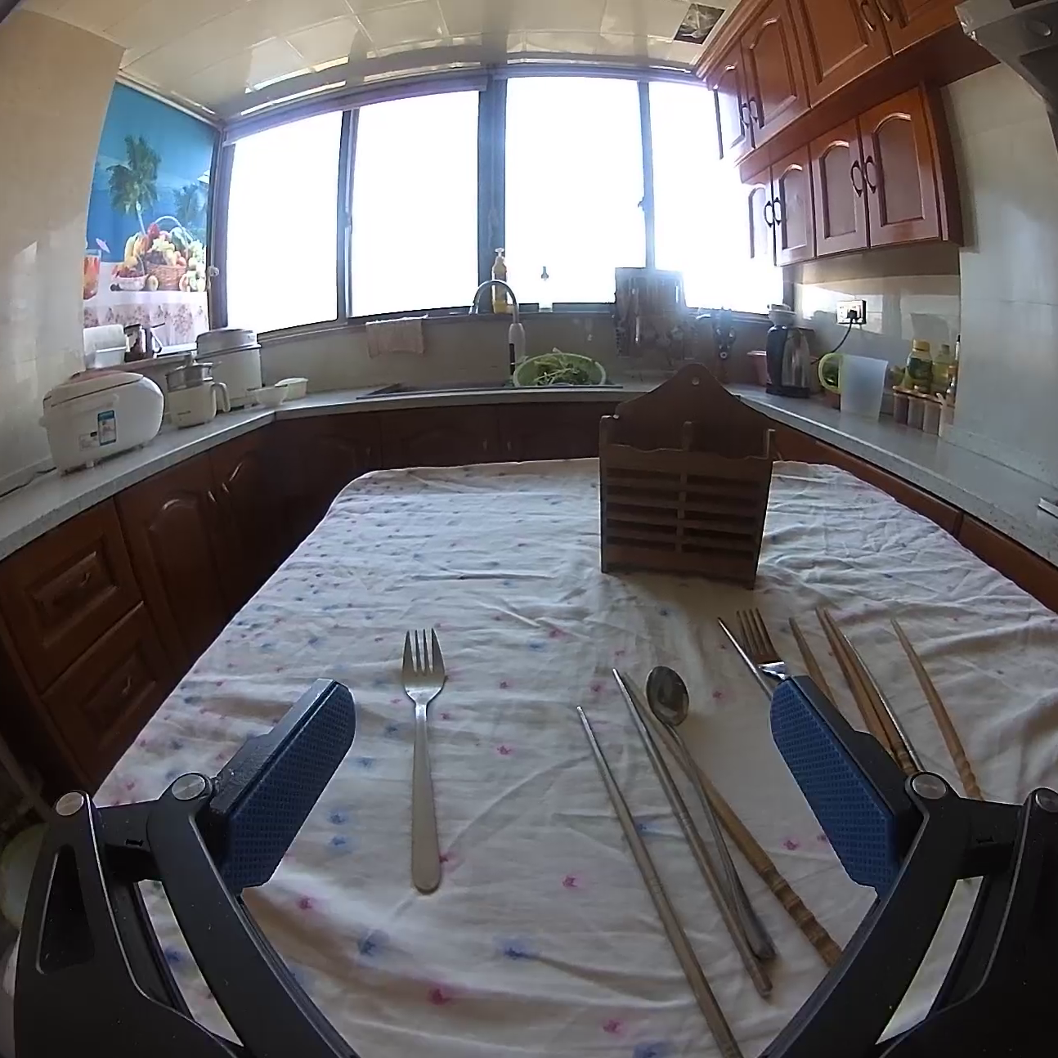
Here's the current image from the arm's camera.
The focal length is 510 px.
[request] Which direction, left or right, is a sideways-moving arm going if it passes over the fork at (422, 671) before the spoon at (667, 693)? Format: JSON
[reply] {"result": "right"}
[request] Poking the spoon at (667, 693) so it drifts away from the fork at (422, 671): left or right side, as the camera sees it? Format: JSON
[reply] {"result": "left"}
